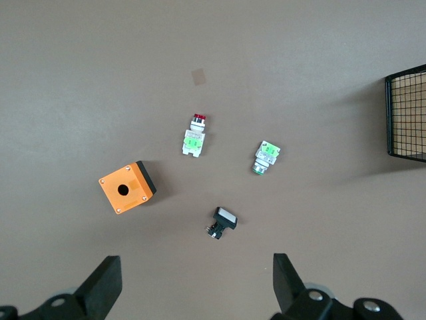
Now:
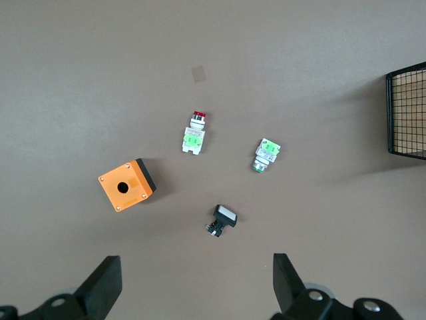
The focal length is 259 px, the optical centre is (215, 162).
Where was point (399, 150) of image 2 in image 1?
[399, 152]
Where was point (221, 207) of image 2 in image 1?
[222, 209]
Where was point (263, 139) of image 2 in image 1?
[263, 142]
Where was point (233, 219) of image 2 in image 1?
[234, 221]
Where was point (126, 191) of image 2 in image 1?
[126, 194]
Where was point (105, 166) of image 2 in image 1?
[105, 168]
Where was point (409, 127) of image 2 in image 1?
[409, 129]
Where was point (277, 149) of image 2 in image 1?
[277, 152]
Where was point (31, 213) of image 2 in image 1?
[32, 215]
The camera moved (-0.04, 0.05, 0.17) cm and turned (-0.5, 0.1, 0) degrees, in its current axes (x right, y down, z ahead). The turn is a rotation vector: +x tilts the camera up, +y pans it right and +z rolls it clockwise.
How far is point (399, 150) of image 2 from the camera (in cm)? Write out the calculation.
Match in image 1: (399, 152)
Lens distortion: small
Without the rotation = (399, 152) rotated by (0.5, -0.1, 0) degrees = (398, 150)
Parallax in x = 398 − 399 = -1 px, too small to triangulate
Estimated depth ≈ 50.6 cm
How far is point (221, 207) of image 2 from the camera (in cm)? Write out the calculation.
Match in image 1: (222, 209)
Lens distortion: small
Without the rotation = (222, 209) rotated by (0.5, -0.1, 0) degrees = (222, 207)
Parallax in x = 222 − 221 = 1 px, too small to triangulate
Estimated depth ≈ 54.1 cm
